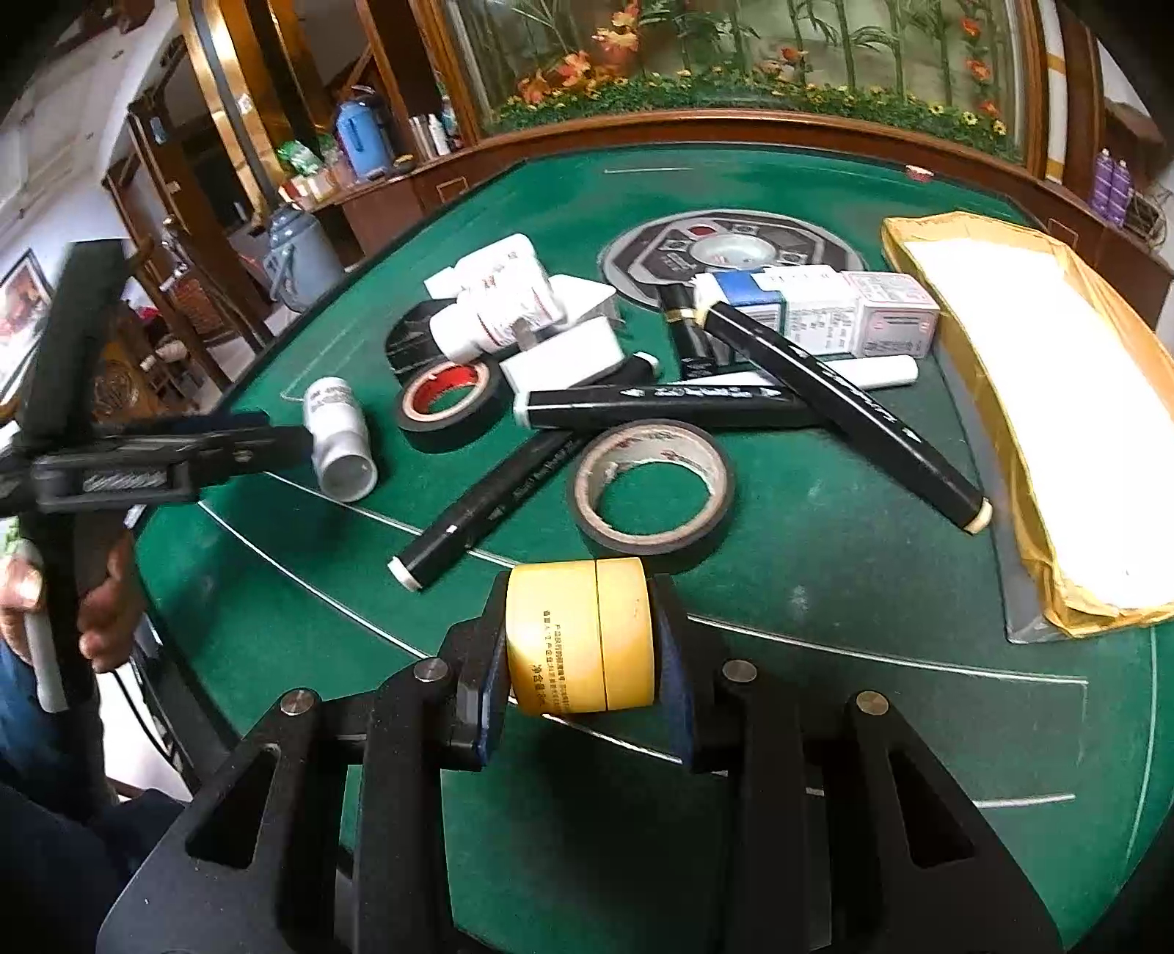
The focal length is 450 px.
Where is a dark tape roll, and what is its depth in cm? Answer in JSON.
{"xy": [621, 448], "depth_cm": 17.5}
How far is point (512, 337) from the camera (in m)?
0.212
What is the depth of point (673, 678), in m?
0.083
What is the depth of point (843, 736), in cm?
6.1
